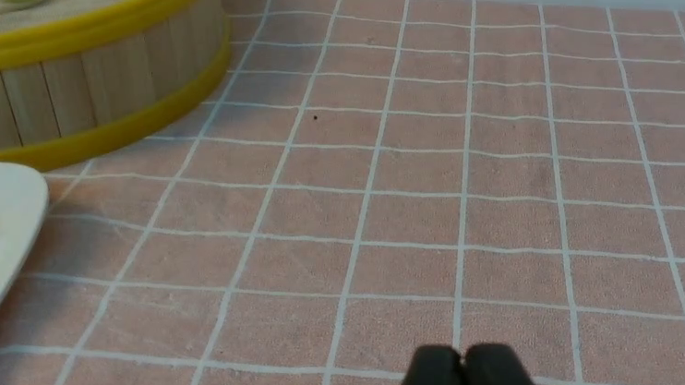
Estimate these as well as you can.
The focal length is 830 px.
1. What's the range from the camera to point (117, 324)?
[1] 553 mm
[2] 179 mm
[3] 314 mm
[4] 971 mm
3
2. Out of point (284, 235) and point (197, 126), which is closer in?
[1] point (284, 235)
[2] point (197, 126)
1
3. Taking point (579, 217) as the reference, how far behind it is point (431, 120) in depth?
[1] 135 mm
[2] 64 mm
2
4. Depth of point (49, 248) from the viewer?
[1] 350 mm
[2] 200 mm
1
